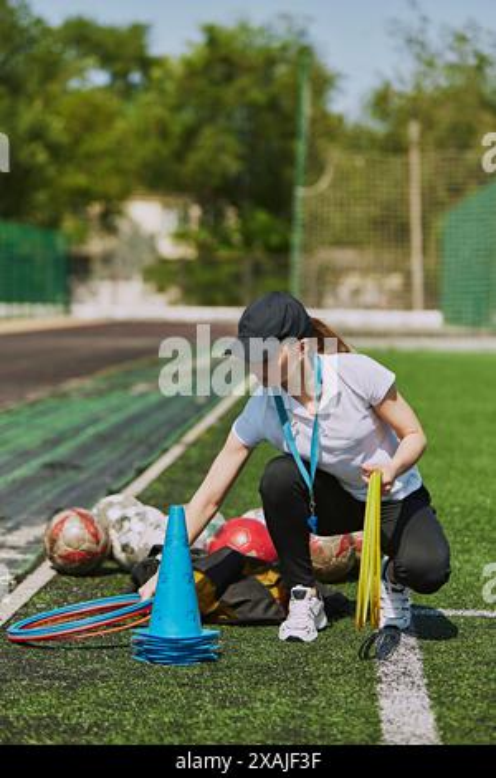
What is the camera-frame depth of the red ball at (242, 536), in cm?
1449.2
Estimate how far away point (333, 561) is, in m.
14.531
